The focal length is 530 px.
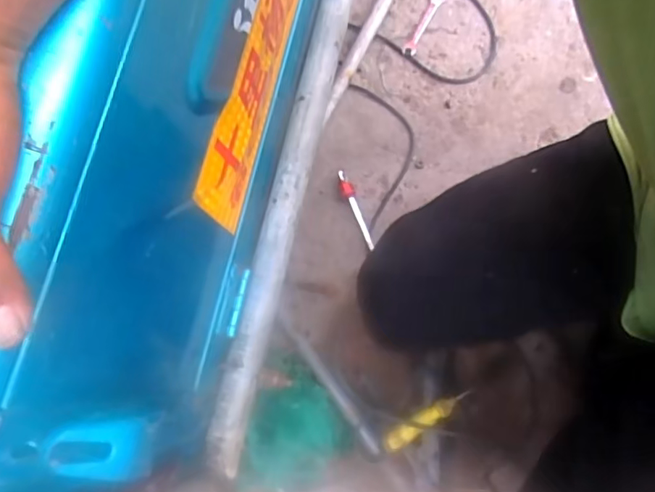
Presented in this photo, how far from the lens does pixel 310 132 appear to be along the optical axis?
516 mm

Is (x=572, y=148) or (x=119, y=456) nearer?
(x=119, y=456)

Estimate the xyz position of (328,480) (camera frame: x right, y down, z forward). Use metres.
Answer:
(0.006, 0.343, 0.789)

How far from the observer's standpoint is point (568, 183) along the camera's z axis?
0.499 m

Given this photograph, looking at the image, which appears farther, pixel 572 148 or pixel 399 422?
pixel 399 422

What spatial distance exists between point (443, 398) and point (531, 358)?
0.156 meters

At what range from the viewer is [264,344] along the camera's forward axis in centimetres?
48.5

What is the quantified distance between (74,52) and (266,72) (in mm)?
206

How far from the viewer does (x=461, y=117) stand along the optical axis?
2.998 feet

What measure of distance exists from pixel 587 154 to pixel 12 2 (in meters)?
0.485

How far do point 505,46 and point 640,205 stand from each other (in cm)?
56.7

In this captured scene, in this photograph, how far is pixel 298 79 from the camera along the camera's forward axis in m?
0.521

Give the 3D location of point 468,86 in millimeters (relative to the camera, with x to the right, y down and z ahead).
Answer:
(257, -286, 927)

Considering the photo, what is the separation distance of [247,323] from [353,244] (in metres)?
0.411

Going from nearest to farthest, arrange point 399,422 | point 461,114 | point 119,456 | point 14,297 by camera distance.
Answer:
point 14,297
point 119,456
point 399,422
point 461,114

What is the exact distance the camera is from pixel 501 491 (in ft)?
2.430

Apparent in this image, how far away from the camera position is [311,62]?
52.8 cm

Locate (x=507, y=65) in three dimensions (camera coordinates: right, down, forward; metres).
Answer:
(0.328, -0.325, 0.921)

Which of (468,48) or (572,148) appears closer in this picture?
(572,148)

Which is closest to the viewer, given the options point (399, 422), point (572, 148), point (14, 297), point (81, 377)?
point (14, 297)

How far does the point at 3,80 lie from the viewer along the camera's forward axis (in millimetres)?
223

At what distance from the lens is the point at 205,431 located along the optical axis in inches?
18.22

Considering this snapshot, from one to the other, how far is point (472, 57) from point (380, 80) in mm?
174
